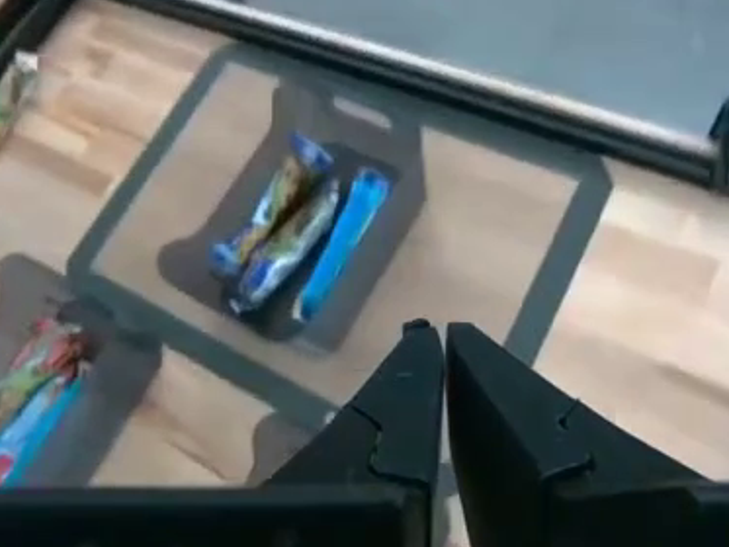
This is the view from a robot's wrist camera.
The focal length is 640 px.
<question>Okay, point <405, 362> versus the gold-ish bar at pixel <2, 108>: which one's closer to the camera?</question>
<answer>Point <405, 362></answer>
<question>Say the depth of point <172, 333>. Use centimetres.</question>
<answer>Approx. 55.1 centimetres</answer>
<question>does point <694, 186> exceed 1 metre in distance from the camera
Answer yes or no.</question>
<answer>No</answer>
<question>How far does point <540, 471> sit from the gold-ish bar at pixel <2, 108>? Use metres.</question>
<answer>Approx. 0.761 metres</answer>
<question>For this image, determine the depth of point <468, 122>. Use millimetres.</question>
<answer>Approx. 550 millimetres</answer>
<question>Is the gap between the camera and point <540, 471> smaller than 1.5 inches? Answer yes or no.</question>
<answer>No</answer>
